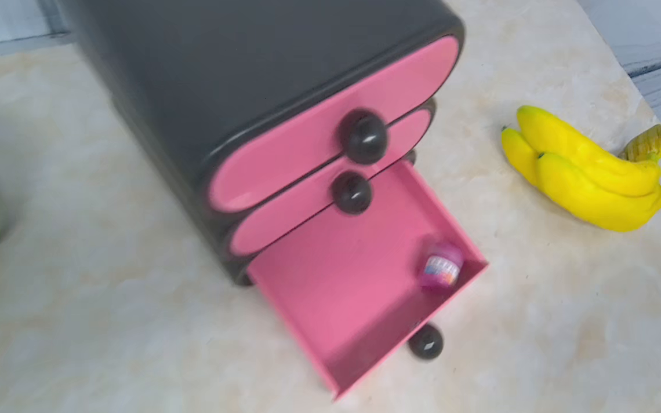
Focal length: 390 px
Camera-to-point (587,4) range in mm? Answer in JSON. Answer: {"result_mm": 548}
Quick one: depth of point (474,350) in mm? Answer in JSON. Answer: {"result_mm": 323}
Estimate the camera's range to point (531,339). Give it in mm. Answer in JSON. Answer: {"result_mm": 331}
